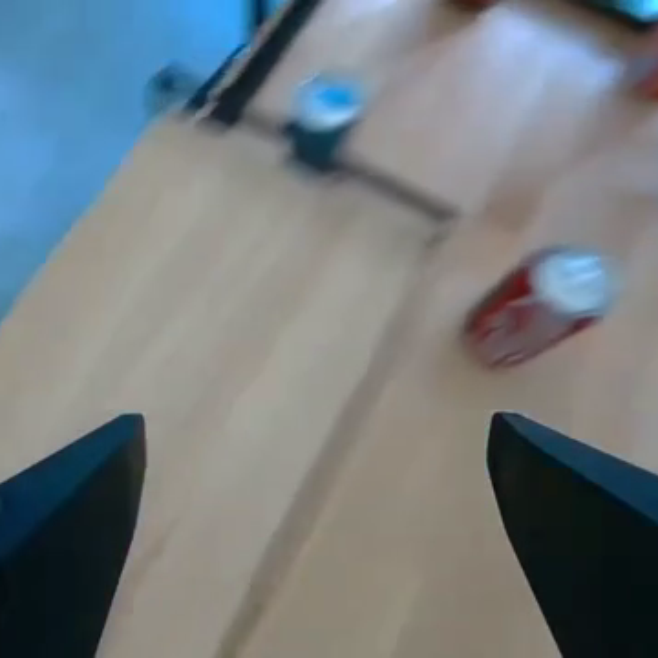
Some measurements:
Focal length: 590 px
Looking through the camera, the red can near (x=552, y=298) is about 0.389 m away.
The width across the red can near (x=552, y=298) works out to 0.061 m.
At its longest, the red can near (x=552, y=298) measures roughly 0.121 m.
